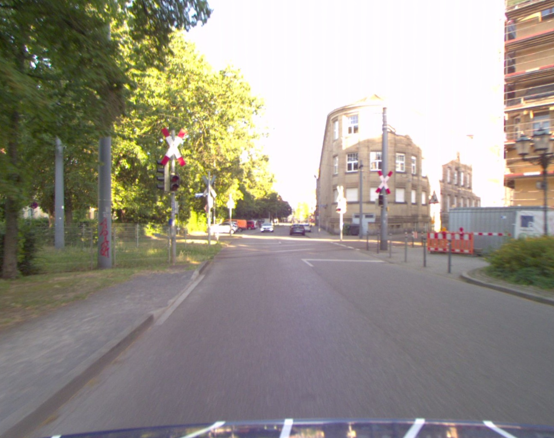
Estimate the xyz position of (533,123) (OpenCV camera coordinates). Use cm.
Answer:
(1498, -553, 2215)

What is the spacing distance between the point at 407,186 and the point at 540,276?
4028 centimetres

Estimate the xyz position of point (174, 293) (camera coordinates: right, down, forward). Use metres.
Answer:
(-2.37, 1.74, 9.13)

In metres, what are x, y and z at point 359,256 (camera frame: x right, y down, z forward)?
(3.87, 1.77, 17.83)

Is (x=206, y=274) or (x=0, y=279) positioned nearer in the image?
(x=0, y=279)

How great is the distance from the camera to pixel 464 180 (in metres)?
63.9

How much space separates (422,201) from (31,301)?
50.2 metres

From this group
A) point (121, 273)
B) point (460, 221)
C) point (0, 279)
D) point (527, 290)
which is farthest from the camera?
point (460, 221)

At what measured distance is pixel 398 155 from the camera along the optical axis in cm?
4671

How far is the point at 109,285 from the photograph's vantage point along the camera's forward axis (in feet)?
29.7

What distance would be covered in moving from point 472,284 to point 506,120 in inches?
766

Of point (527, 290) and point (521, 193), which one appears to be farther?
point (521, 193)

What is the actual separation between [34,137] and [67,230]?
37.0ft

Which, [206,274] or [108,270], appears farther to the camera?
[206,274]

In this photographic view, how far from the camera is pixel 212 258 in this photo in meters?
16.1

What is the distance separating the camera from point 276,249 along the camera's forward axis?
873 inches

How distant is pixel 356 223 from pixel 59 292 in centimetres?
3780

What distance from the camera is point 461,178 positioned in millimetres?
61836

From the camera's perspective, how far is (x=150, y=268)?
12.4 m

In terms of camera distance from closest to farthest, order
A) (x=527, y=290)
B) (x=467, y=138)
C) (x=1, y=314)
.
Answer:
(x=1, y=314) → (x=527, y=290) → (x=467, y=138)

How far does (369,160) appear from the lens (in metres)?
46.1

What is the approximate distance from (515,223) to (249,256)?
11.5 meters

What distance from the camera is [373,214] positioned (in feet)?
151
